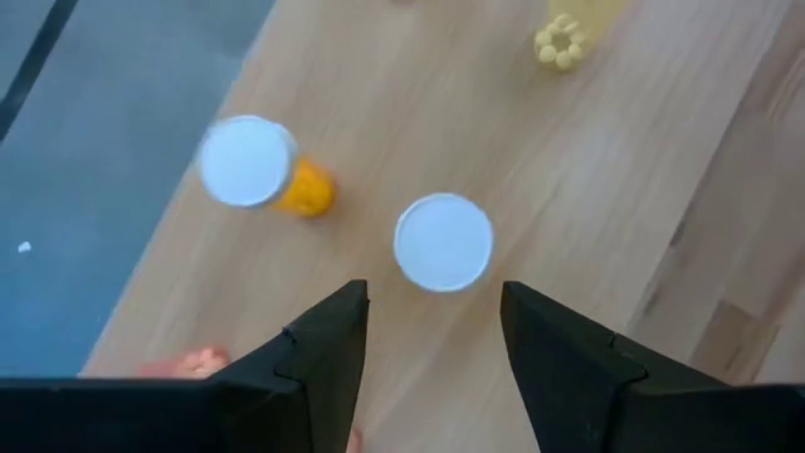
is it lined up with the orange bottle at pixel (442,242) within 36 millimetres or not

Yes.

